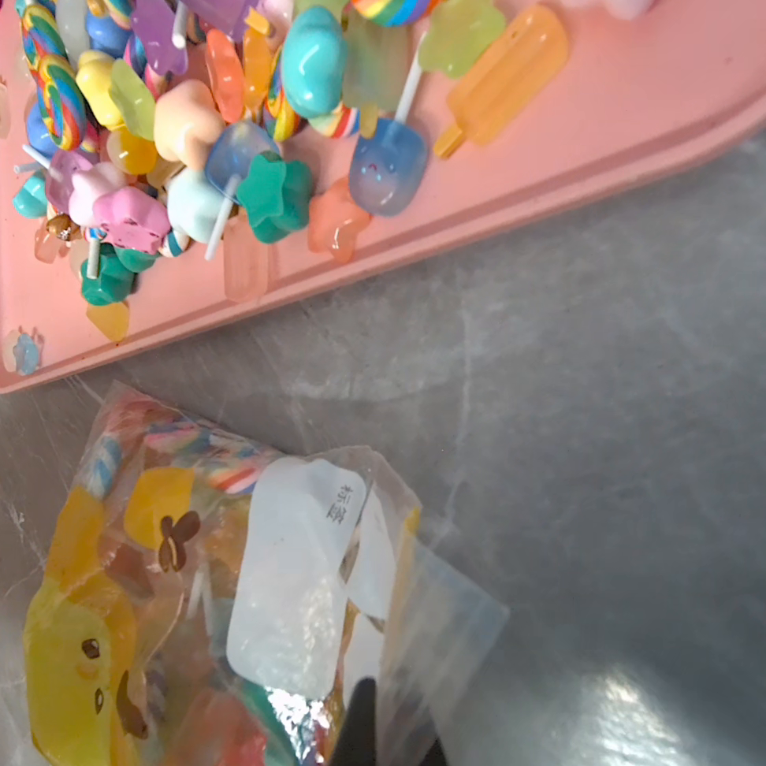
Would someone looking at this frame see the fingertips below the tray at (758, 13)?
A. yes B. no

A

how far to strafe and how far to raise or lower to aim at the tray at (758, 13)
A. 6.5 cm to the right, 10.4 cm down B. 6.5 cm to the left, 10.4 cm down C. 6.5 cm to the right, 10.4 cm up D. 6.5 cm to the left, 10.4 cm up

C

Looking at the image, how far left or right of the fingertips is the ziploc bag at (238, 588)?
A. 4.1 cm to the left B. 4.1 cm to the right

A

